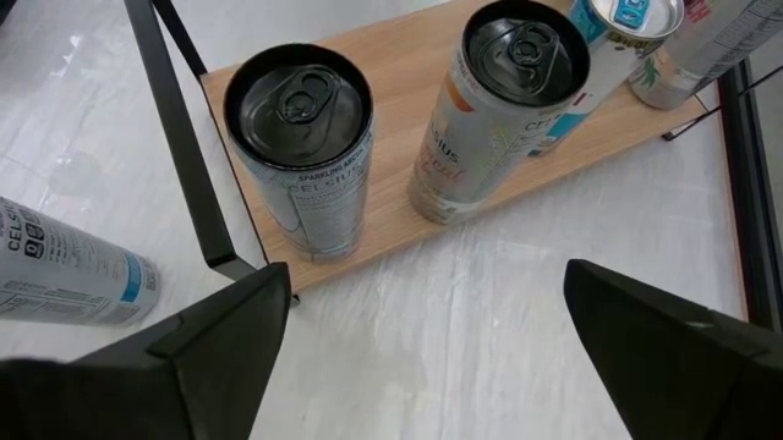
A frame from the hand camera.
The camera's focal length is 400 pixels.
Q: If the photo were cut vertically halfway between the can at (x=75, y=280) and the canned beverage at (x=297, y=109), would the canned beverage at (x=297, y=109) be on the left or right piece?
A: right
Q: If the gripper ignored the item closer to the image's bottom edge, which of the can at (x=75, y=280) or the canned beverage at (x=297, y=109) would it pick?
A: the canned beverage
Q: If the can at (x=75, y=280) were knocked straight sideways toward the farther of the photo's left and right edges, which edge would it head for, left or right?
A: right
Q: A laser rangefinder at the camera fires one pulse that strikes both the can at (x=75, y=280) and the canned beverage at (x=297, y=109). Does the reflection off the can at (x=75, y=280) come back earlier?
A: no
